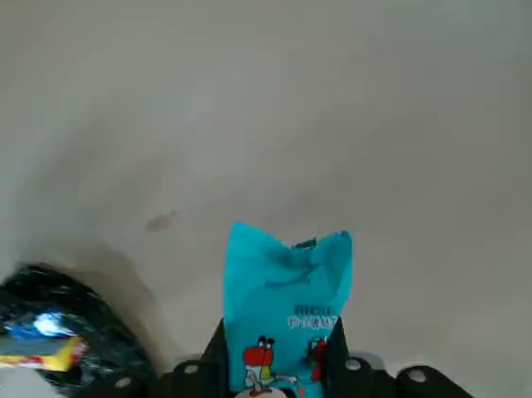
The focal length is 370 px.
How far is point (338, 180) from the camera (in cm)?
46.5
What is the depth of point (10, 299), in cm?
63.4
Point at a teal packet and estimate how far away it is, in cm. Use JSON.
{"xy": [286, 293], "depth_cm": 13.7}
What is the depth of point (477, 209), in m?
0.44
